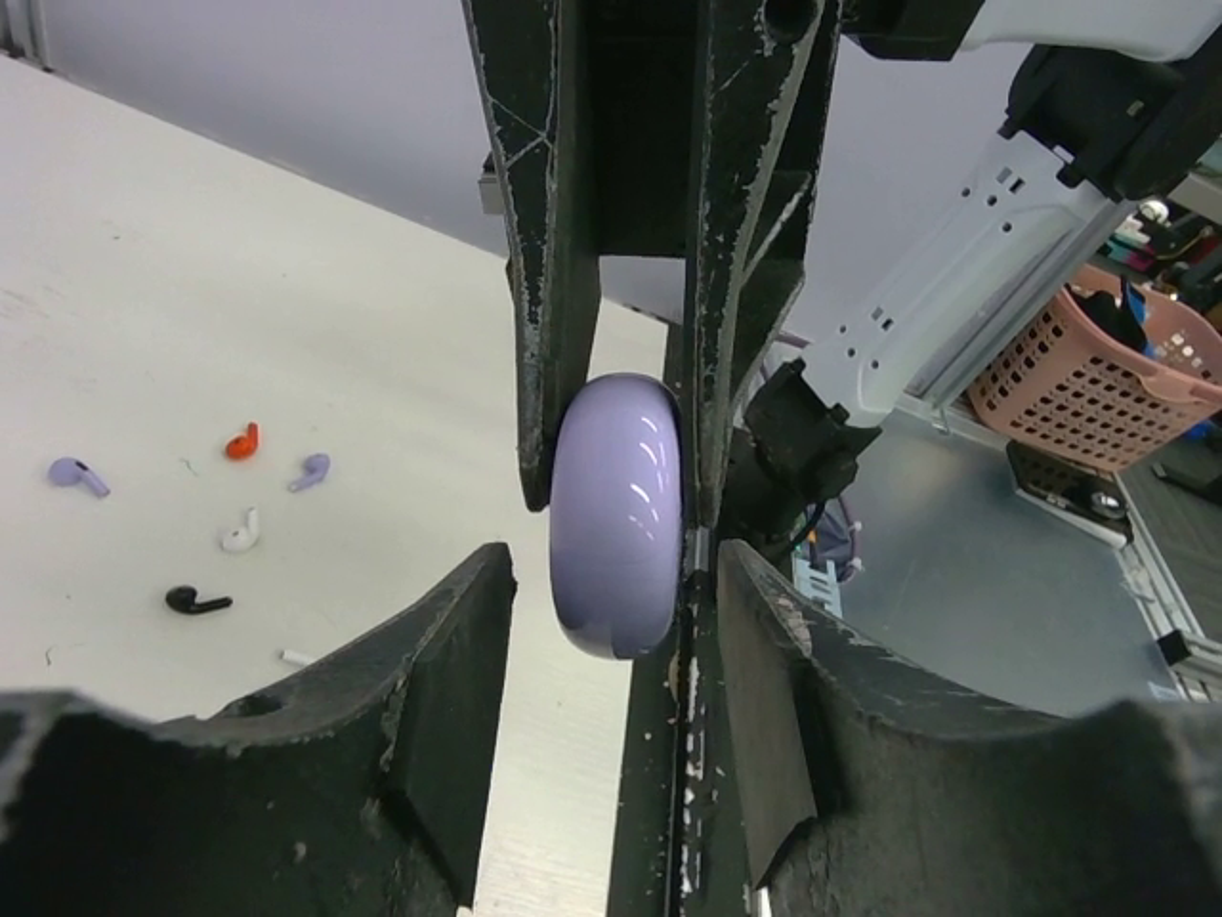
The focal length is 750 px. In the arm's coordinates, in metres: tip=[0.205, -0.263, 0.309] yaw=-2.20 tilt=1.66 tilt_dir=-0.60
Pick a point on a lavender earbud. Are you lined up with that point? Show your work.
Lavender earbud: at (65, 472)
Spot straight below the gripper: (610, 553)
Error right in the image ≈ -0.234 m
Error up in the image ≈ 0.203 m
Image right, in the arm's axes = (cos(yaw), sin(yaw)) = (cos(-2.20), sin(-2.20)) = (-0.589, -0.808)
Image up, in the arm's axes = (-sin(yaw), cos(yaw)) = (0.808, -0.589)
Move = error right × image right + error up × image up = -0.234 × (-0.589, -0.808) + 0.203 × (0.808, -0.589) = (0.302, 0.070) m
New position = tip + move = (0.205, -0.263) + (0.302, 0.070) = (0.507, -0.193) m
Length of the move = √(0.302² + 0.070²) = 0.310 m
Lined up (within 0.02 m)? 0.310 ≥ 0.02, so no
